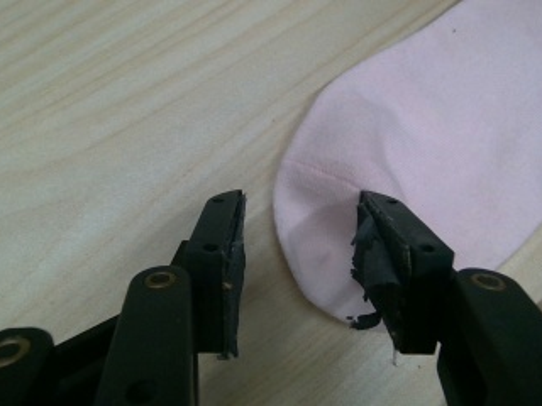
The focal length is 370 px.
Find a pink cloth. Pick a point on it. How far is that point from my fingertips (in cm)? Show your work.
Where the fingertips would meet: at (300, 227), depth ≈ 11.4 cm
Pink cloth: at (470, 122), depth ≈ 13.3 cm
Forward = object depth − fingertip depth = 13.3 − 11.4 = 1.9 cm
Right of the fingertips ≈ 6.3 cm
Down from the fingertips ≈ -3.7 cm
Distance = √(forward² + right² + down²) = √(1.9² + 6.3² + (-3.7)²) = 7.5 cm
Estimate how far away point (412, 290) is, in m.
0.07
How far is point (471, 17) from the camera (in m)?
0.14
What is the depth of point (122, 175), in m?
0.12
